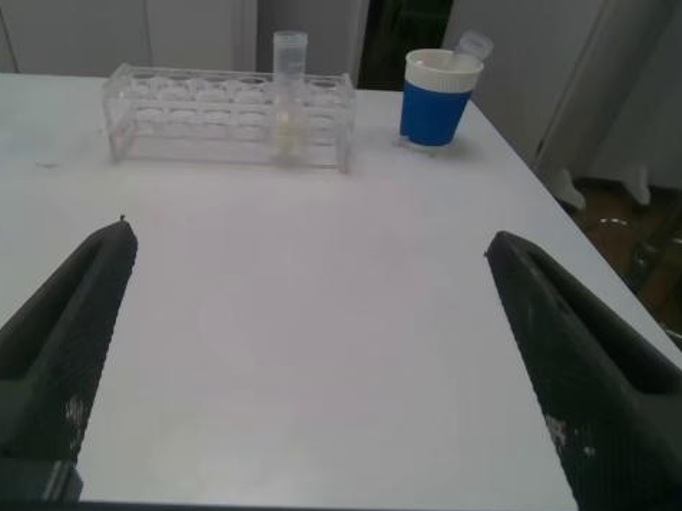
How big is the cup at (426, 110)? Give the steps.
True span ≈ 10.8 cm
Opposite edges: (413, 148), (448, 51)
Apparent span = √((448 - 413)² + (148 - 51)²) = 103 px
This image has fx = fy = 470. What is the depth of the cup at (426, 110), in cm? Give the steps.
Distance from the camera = focal length · true span / apparent span = 470 · 10.8 / 103 = 49.3 cm
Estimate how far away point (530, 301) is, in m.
0.101
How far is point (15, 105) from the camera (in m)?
0.569
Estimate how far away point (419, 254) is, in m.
0.368
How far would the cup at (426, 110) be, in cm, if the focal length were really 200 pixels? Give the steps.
Distance from the camera = focal length · true span / apparent span = 200 · 10.8 / 103 = 21.0 cm
